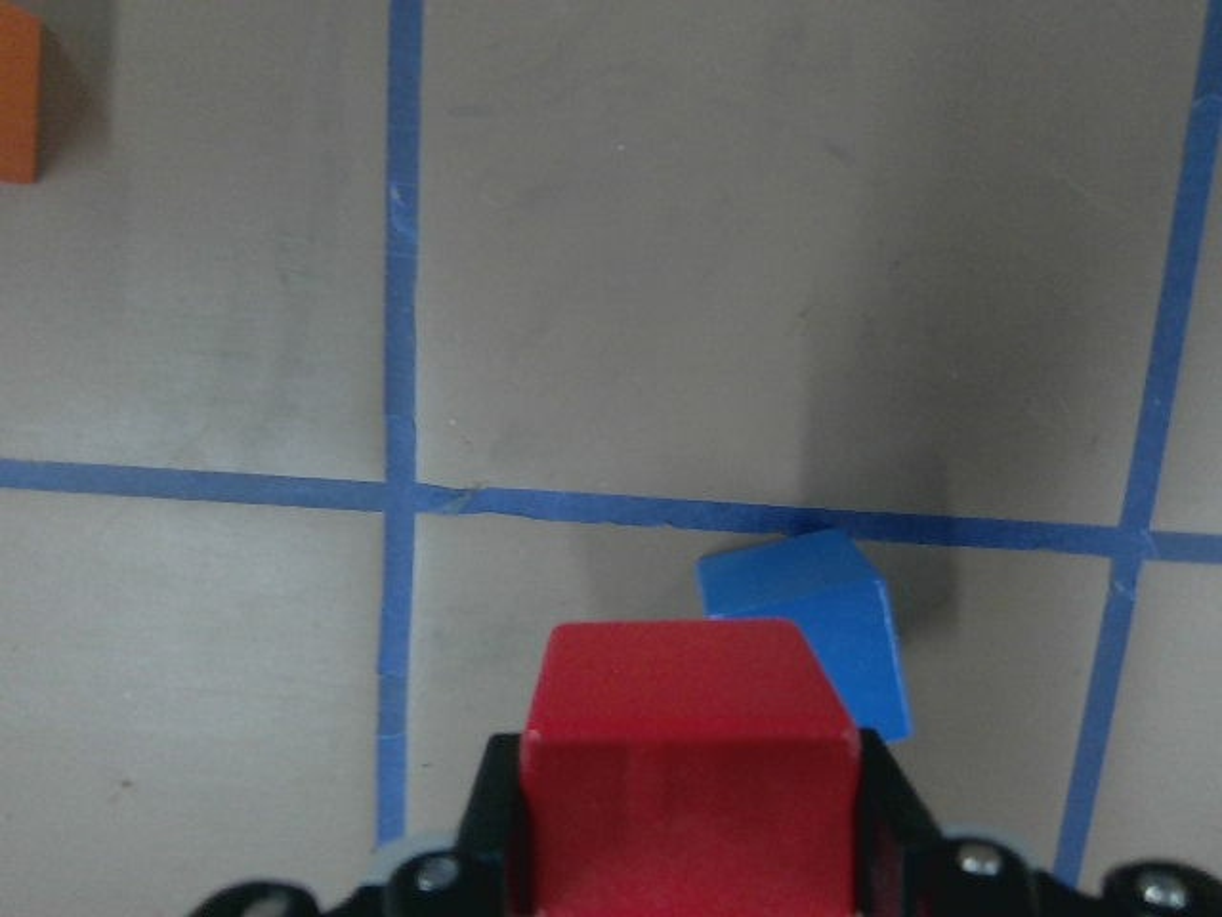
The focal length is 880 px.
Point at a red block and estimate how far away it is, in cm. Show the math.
Pixel: (690, 749)
Edge pixels: (522, 768), (858, 768)
Size in the image = 858 - 522 = 336 px
True size ~ 4.8 cm
Depth = focal length * true size / size in the image = 880 * 4.8 / 336 = 12.6 cm
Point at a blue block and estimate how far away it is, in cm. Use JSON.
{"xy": [812, 581], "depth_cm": 24.8}
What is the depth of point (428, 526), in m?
0.288
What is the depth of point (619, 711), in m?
0.130
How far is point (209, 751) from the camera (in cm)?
30.5
